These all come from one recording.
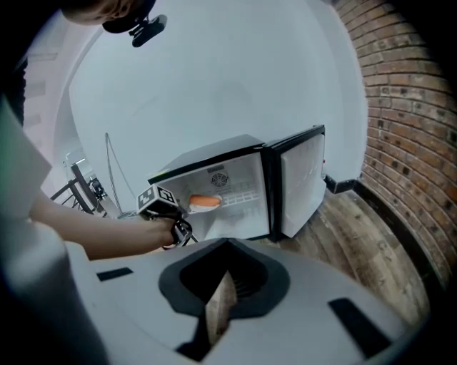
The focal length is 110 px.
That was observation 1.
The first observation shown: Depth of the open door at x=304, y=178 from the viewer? In camera coordinates, the open door at x=304, y=178 has a depth of 400 mm.
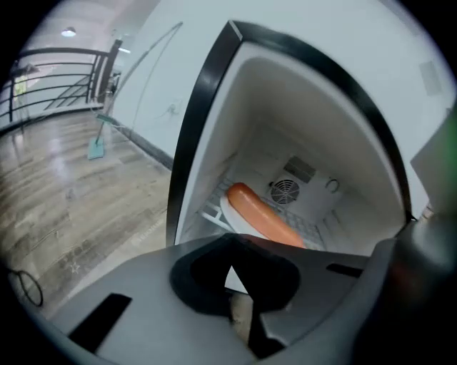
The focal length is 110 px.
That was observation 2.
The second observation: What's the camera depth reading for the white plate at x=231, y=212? The distance between the lens and the white plate at x=231, y=212 is 176 mm.
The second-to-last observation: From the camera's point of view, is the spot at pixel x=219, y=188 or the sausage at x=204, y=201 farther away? As for the sausage at x=204, y=201 and the spot at pixel x=219, y=188, the farther away is the spot at pixel x=219, y=188.
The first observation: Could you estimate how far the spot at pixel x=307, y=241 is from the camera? The distance between the lens and the spot at pixel x=307, y=241 is 427 mm.
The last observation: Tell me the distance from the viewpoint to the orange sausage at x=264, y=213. The camera's distance to the orange sausage at x=264, y=213 comes out to 169 mm.
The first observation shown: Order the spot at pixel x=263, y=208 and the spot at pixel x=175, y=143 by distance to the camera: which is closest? From the camera's viewpoint, the closer of the spot at pixel x=263, y=208 and the spot at pixel x=175, y=143 is the spot at pixel x=263, y=208.
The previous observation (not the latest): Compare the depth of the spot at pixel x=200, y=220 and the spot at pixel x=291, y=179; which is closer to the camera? Comparing the spot at pixel x=200, y=220 with the spot at pixel x=291, y=179, the nearer to the camera is the spot at pixel x=291, y=179.
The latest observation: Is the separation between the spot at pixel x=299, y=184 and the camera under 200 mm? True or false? False
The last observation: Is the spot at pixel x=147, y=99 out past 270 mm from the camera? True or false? True
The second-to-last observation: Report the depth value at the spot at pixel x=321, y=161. The distance from the camera to the spot at pixel x=321, y=161 is 440 mm.
